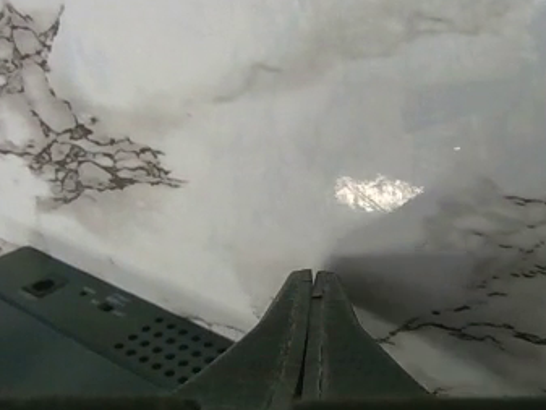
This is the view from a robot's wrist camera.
Q: Find the depth of the spot at (52, 341). [cm]
A: 19.5
Q: Need depth of the spot at (324, 190) from the camera. [cm]
A: 14.4
Q: How far off is the spot at (423, 42) from whoever took this picture, in cm?
A: 11.7
Q: is the spot at (204, 302) nearer to camera compared to the spot at (289, 44)
A: no
Q: How far away does the spot at (67, 119) sit from the point where this was shot, in cm?
A: 19.6
